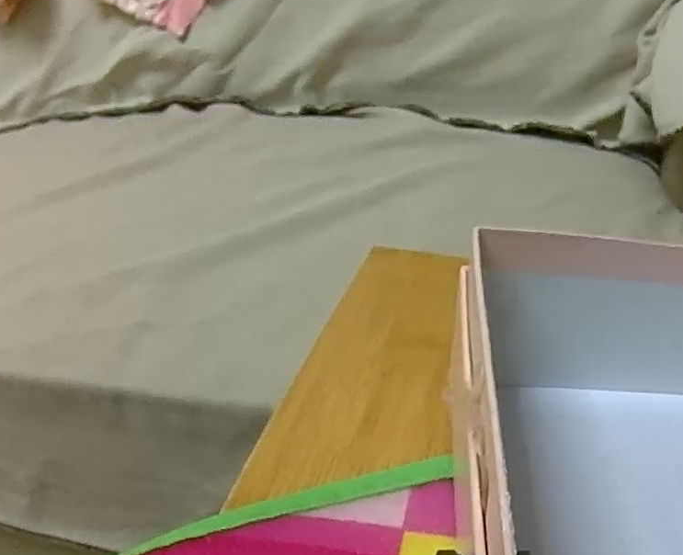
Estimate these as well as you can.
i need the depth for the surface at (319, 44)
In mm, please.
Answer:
919 mm.
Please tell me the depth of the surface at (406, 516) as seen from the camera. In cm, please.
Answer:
20.0 cm.
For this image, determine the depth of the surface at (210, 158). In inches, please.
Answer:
28.4 in.
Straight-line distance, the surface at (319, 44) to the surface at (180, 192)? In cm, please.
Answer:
38.1 cm.
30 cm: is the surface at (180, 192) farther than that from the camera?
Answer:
Yes.
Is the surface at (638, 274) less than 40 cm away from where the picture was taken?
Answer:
Yes.
